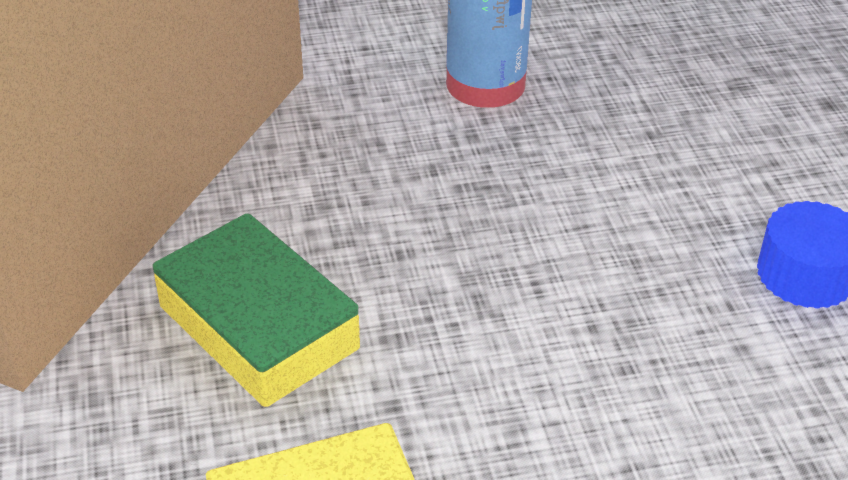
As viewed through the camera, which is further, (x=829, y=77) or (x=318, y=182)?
(x=829, y=77)

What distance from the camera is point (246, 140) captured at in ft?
2.599

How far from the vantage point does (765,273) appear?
2.293ft

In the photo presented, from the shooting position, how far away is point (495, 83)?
0.808 meters

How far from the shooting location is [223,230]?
2.243 feet

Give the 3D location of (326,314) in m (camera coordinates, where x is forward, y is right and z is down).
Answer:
(0.638, -0.049, 0.038)

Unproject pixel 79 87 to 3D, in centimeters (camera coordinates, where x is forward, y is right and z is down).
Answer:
(61.1, -16.6, -7.4)

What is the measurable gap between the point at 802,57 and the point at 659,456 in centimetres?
36.9

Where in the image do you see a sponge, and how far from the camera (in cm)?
(257, 308), 64.1 cm

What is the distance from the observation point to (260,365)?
61.3 cm

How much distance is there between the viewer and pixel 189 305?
0.648 metres

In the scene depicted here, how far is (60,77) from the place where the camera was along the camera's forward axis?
1.951 feet

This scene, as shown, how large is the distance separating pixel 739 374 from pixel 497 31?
0.863 ft

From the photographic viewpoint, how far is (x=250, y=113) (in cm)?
78.7

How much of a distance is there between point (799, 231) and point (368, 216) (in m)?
0.243

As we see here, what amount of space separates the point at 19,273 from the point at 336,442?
0.174 metres

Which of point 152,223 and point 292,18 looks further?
point 292,18

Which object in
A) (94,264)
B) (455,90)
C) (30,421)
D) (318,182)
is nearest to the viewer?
(30,421)
